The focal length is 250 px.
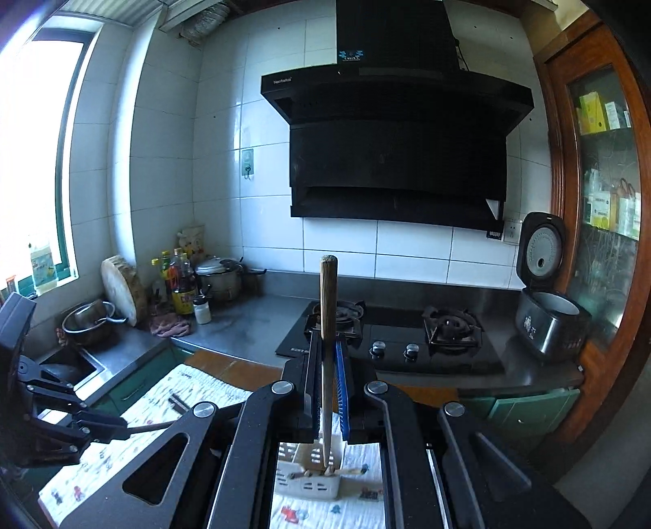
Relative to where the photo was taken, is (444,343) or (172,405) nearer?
(172,405)

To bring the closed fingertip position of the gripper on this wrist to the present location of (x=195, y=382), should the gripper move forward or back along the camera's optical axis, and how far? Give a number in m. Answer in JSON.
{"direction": "forward", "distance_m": 0.448}

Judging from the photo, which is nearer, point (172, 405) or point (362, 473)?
point (362, 473)

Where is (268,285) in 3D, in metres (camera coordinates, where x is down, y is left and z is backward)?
(0.043, 0.274, -1.214)

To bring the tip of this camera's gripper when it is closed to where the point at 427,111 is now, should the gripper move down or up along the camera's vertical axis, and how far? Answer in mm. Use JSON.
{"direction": "up", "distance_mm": 620}

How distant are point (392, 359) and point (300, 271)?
0.63m

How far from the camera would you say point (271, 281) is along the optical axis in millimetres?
1206

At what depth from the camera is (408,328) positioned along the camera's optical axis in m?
0.90

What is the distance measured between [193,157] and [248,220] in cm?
52.7

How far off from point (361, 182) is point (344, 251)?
0.32 metres

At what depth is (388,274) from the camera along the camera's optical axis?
1.08m

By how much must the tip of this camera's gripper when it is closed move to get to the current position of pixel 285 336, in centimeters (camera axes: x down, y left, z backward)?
(17.1, 13.7, -72.1)

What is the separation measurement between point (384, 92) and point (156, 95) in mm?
1058

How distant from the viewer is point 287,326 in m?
0.93

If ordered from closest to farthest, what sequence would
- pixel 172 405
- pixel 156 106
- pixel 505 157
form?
1. pixel 172 405
2. pixel 505 157
3. pixel 156 106

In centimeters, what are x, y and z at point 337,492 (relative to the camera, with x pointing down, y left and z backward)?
(34.7, -2.1, -29.1)

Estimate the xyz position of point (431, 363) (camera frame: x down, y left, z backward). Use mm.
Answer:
(268, -329, -691)

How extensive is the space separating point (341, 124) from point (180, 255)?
2.788 ft

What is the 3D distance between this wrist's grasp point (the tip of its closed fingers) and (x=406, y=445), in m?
0.08

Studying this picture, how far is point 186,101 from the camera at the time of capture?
0.96 m

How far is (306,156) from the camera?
0.92 metres

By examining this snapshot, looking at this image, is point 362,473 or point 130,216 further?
point 130,216

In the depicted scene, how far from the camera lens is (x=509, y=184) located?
0.81m

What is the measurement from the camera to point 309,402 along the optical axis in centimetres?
7.6

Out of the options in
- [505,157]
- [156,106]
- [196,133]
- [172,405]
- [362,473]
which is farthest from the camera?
[196,133]

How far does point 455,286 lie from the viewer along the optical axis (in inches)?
39.17

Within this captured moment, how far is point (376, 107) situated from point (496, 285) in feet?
3.00
